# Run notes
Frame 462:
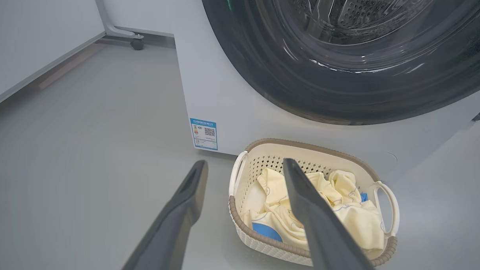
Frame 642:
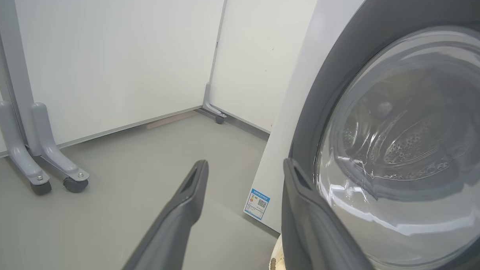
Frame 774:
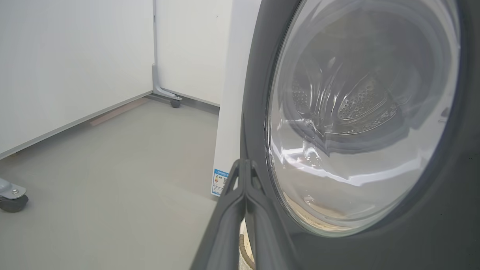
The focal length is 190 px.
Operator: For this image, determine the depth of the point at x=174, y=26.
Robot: 98.9 centimeters.
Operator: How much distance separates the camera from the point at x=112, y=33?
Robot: 80.3 centimeters.
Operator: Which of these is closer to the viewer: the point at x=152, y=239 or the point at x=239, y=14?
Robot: The point at x=239, y=14.
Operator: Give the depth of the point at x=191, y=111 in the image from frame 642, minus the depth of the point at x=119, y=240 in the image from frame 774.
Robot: 81.8 centimeters.
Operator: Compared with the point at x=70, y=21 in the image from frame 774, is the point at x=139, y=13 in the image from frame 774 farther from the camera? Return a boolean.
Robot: True
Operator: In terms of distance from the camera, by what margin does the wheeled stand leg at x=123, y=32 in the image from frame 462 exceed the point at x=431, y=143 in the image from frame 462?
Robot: 55.1 centimeters.
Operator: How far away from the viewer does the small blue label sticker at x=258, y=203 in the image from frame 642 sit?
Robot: 60.7 centimeters.
